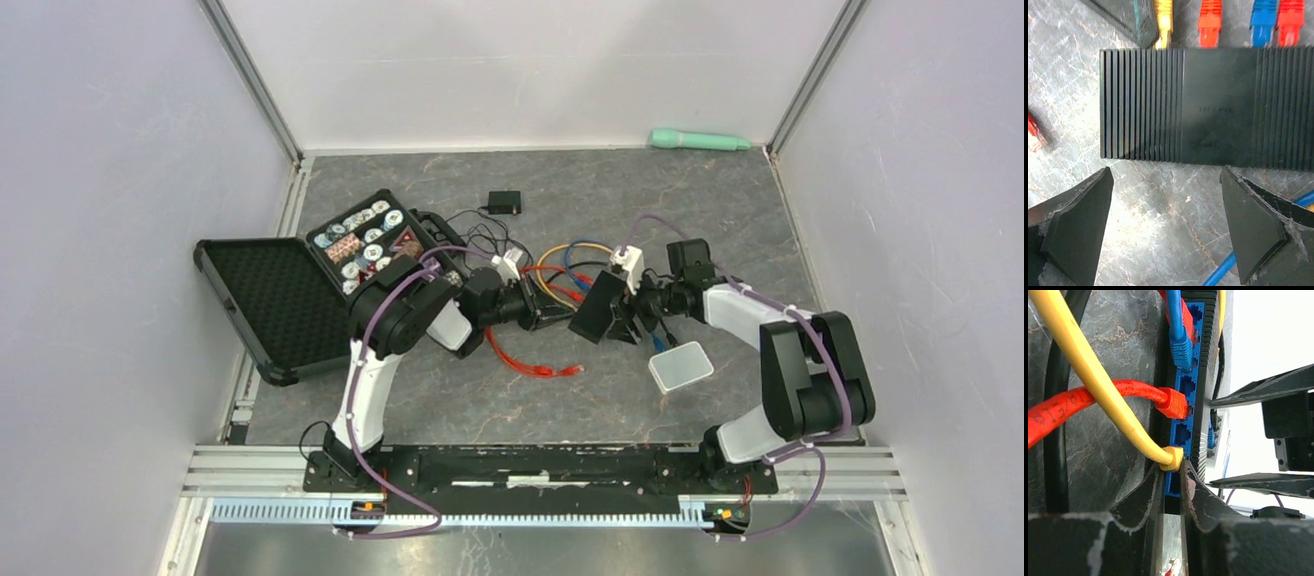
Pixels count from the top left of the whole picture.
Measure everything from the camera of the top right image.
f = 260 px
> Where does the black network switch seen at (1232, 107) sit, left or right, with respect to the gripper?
right
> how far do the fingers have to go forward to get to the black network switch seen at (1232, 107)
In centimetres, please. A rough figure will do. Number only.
2
